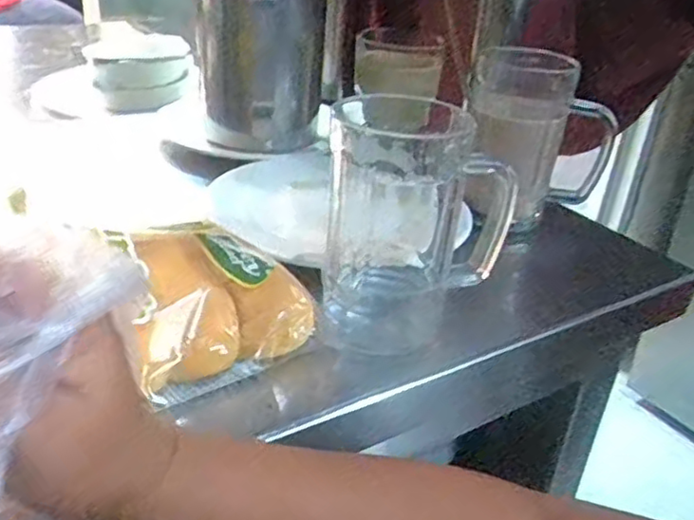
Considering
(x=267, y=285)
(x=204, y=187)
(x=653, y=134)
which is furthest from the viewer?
(x=653, y=134)

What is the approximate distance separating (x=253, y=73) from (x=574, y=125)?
0.28 meters

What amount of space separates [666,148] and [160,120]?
673mm

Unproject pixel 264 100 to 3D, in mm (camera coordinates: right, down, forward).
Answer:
(-72, -140, 594)

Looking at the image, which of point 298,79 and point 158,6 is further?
point 158,6

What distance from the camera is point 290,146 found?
2.144 feet

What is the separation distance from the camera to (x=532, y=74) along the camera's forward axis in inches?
20.72

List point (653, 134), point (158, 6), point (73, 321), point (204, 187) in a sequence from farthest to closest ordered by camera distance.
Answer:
1. point (158, 6)
2. point (653, 134)
3. point (204, 187)
4. point (73, 321)

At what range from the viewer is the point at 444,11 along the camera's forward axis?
0.62 m

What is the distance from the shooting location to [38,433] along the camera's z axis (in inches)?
8.29

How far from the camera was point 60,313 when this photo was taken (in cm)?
21.7

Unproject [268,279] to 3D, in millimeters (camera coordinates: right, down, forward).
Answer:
(-43, 11, 369)

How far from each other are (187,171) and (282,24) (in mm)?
159

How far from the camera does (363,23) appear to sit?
747 mm

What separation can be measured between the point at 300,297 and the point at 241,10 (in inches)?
12.14

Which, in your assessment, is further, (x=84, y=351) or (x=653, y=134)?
(x=653, y=134)

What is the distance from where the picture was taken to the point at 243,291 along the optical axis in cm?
36.0

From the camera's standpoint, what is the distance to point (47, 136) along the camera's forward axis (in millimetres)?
766

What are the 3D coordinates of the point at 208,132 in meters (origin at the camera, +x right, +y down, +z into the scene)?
(-0.134, -0.124, 0.660)

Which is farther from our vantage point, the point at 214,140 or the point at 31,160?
the point at 31,160

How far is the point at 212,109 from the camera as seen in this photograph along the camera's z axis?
0.64 meters

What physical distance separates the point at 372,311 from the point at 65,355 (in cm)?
19.3
